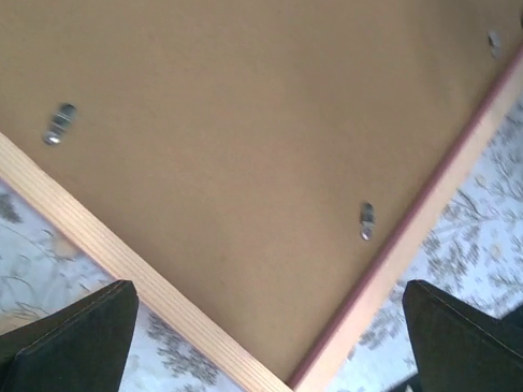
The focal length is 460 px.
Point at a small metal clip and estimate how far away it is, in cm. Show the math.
Pixel: (63, 117)
Opposite edges: (48, 144), (71, 104)
Apparent span = √((71 - 48)² + (144 - 104)²) = 46 px
True span ≈ 2.4 cm
Depth = focal length × true span / apparent span = 460 × 2.4 / 46 = 24.0 cm
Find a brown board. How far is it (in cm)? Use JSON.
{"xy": [275, 87], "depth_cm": 28.1}
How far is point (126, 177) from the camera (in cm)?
24.3
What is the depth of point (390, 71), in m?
0.314
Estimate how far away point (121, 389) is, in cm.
23.1
